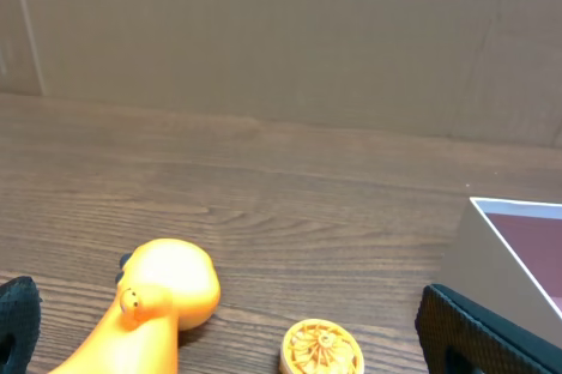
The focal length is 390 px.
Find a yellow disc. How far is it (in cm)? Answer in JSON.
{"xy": [319, 348], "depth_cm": 24.6}
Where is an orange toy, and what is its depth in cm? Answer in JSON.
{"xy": [167, 295], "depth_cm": 23.2}
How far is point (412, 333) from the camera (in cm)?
28.6
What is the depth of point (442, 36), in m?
0.52
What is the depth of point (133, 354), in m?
0.20
